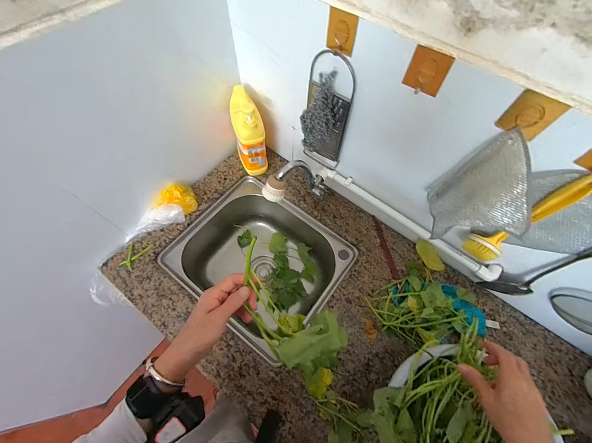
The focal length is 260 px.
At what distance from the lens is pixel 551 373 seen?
58.4 cm

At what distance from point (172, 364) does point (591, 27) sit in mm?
623

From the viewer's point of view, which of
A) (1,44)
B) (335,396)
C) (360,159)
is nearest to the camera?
(1,44)

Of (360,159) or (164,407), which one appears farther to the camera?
(360,159)

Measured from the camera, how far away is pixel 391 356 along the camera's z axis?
0.585 metres

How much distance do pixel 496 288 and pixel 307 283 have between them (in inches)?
19.83

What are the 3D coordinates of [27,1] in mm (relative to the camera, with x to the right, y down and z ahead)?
(-355, -292, 340)

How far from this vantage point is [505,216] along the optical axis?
0.400m

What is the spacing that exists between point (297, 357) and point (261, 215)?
0.584 m

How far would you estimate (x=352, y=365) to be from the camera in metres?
0.575

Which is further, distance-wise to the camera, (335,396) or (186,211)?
(186,211)

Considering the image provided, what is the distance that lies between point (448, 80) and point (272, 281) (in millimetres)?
682

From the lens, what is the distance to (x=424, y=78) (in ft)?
1.342

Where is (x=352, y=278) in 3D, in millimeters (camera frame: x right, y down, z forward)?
(145, 148, 667)

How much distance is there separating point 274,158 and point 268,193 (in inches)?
12.10

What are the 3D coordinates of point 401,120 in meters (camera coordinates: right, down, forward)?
(0.243, -0.235, 0.590)

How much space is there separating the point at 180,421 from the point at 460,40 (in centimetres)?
62.0

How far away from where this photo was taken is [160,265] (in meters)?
0.657

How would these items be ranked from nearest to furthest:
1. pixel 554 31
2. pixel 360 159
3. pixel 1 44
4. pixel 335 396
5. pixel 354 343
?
1. pixel 554 31
2. pixel 1 44
3. pixel 335 396
4. pixel 354 343
5. pixel 360 159

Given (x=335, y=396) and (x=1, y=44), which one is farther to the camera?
(x=335, y=396)

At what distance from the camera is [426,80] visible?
1.344 feet

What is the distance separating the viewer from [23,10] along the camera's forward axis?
1.114 feet

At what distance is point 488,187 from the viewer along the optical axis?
0.416 m
